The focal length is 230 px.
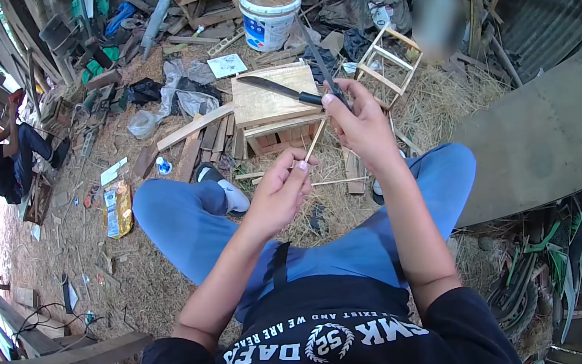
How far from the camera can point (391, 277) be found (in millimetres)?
414

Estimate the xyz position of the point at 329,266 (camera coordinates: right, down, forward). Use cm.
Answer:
(7.5, 16.6, 43.2)

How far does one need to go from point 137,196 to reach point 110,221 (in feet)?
2.402

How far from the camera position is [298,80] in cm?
76.1

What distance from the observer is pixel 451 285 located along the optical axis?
301mm

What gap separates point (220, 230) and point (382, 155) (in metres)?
0.380

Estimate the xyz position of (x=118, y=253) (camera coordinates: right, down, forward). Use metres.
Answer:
(-0.841, 0.348, 0.865)

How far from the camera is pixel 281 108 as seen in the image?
73.9 cm

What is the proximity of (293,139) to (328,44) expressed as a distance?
0.602m

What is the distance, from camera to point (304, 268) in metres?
0.450

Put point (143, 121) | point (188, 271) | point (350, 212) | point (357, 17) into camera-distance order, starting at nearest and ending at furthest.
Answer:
1. point (188, 271)
2. point (350, 212)
3. point (143, 121)
4. point (357, 17)

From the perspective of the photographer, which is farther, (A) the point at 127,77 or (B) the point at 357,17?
(B) the point at 357,17

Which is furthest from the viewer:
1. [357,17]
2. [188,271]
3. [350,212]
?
[357,17]

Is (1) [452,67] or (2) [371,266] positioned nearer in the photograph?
(2) [371,266]

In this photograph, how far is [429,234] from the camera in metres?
0.310

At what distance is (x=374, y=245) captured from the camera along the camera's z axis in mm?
433

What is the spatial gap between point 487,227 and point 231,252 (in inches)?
49.84

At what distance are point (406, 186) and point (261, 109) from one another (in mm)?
562

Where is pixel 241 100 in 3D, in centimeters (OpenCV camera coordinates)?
(-16.9, -27.3, 74.1)

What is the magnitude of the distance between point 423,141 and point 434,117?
0.448ft

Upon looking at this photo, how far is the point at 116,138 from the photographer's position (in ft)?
3.384

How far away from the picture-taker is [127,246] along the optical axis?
2.912ft

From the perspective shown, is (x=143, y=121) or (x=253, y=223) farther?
(x=143, y=121)
